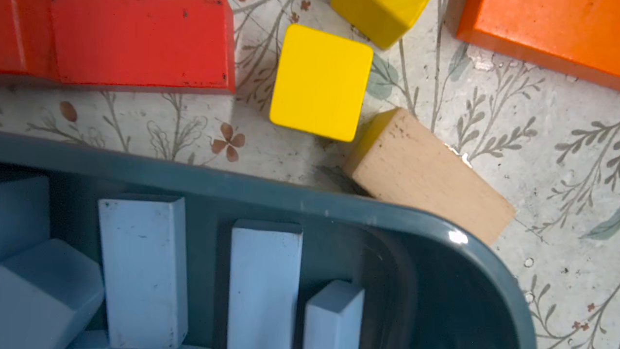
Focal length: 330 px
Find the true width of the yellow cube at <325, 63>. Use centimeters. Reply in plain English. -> 2.8 centimetres
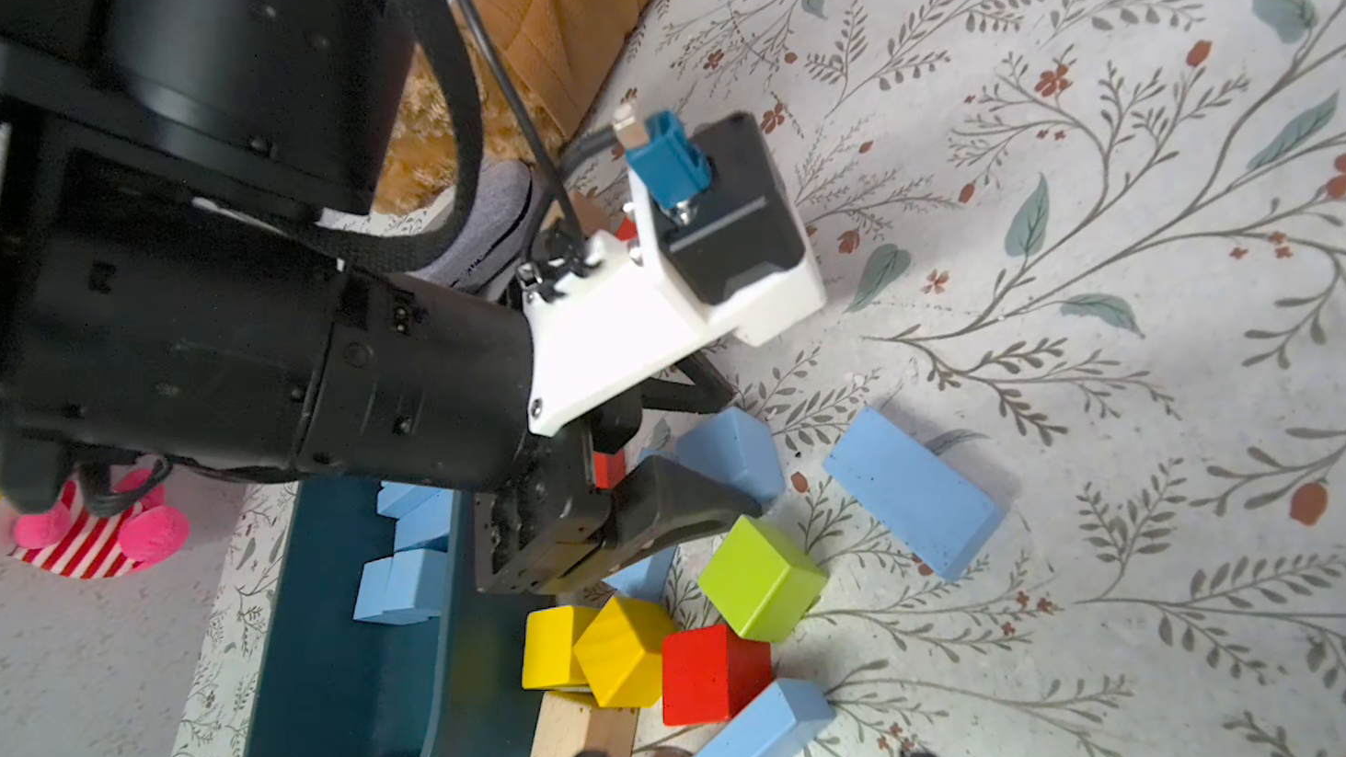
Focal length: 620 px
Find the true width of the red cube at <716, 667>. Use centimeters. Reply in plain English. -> 4.0 centimetres
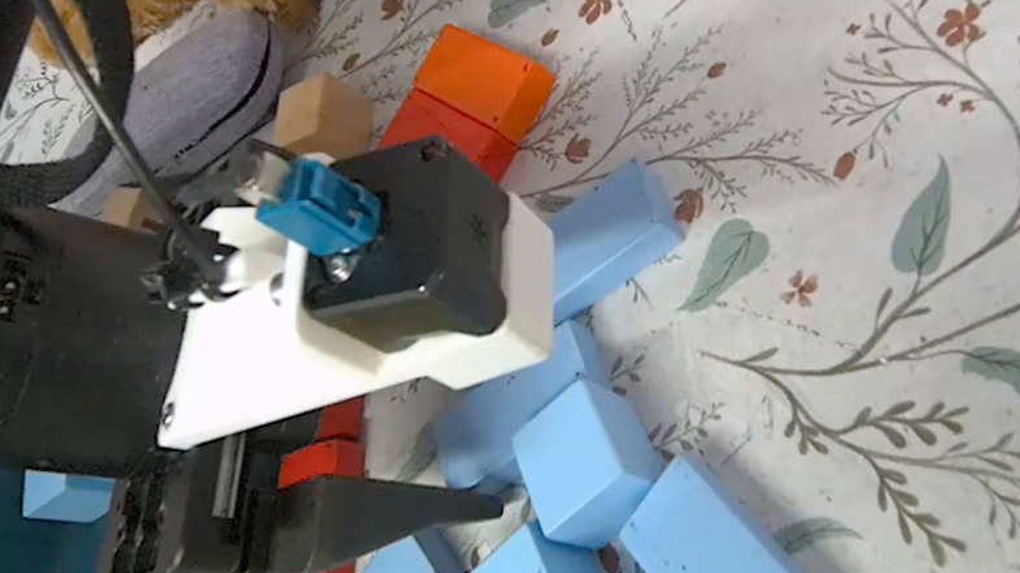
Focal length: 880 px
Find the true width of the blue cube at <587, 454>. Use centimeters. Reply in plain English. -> 3.7 centimetres
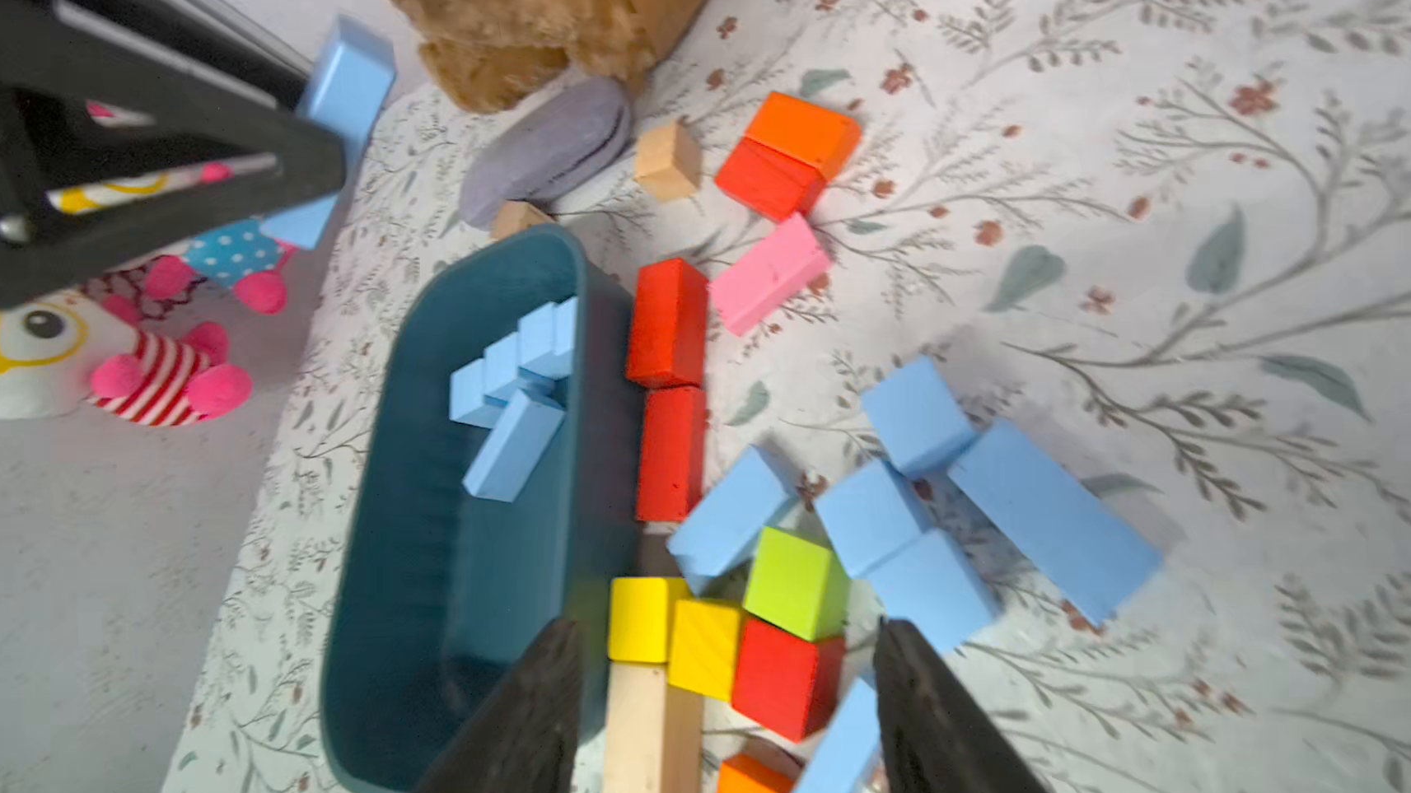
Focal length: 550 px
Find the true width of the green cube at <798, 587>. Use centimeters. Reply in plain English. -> 3.8 centimetres
